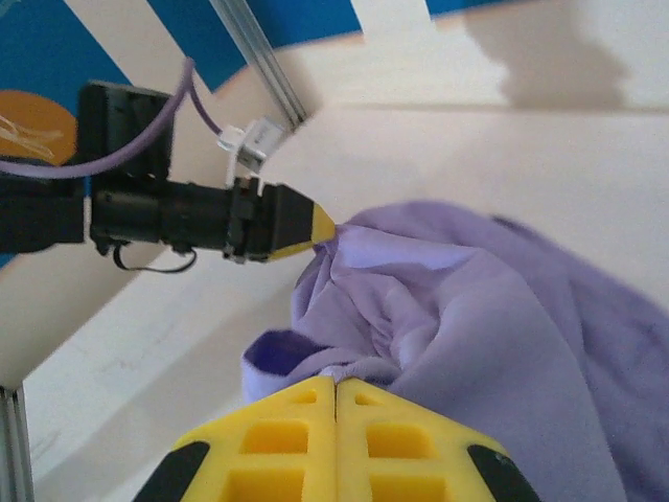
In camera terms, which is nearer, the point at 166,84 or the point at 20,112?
the point at 20,112

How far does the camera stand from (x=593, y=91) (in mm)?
449

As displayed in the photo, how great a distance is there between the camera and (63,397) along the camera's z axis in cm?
54.1

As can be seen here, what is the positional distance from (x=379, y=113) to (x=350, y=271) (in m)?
0.400

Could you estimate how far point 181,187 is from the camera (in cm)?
33.5

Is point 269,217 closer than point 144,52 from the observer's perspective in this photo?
Yes

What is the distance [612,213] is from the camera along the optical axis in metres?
0.354

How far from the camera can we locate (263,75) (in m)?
0.815

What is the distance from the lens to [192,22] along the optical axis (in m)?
0.718

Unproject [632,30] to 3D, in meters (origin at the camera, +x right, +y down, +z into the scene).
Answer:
(0.285, -0.209, 0.386)

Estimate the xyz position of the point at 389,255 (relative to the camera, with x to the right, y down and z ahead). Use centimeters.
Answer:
(4.9, 0.4, 35.5)

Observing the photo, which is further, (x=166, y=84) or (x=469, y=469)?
(x=166, y=84)

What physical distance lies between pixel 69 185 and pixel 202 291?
291 millimetres

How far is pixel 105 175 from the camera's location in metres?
0.309

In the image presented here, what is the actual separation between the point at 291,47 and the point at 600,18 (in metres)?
0.509

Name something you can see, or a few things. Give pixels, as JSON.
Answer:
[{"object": "t-shirt", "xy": [491, 314]}]

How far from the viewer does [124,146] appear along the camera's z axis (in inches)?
11.41

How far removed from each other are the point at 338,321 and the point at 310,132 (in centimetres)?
50.7
